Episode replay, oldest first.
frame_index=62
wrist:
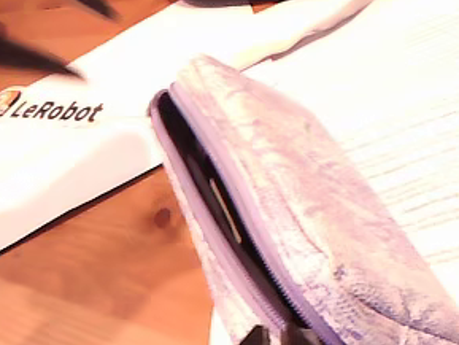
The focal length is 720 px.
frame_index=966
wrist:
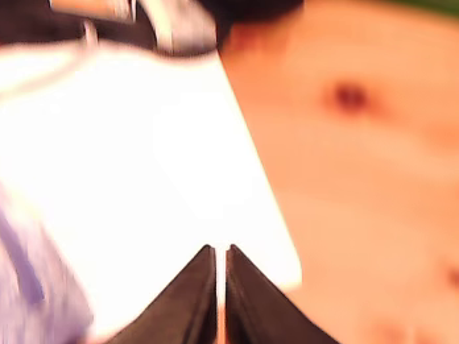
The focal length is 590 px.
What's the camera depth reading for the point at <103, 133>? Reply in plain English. The camera sees the point at <103, 133> at a depth of 16.8 inches.
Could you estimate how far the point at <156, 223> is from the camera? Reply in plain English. The depth at the point at <156, 223> is 14.4 inches.
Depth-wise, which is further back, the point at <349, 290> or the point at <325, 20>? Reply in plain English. Comparing the point at <325, 20> and the point at <349, 290>, the more distant object is the point at <325, 20>.
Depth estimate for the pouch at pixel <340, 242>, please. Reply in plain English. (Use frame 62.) From where the picture was taken, the pouch at pixel <340, 242> is about 9.0 inches away.
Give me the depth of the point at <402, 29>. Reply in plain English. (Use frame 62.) The depth at the point at <402, 29> is 16.8 inches.
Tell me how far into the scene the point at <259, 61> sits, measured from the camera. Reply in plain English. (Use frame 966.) The point at <259, 61> sits 18.2 inches from the camera.
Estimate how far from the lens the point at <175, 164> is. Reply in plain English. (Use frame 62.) The z-distance from the camera to the point at <175, 164> is 11.1 inches.
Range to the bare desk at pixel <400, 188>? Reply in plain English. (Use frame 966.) The z-distance from the camera to the bare desk at pixel <400, 188> is 14.2 inches.
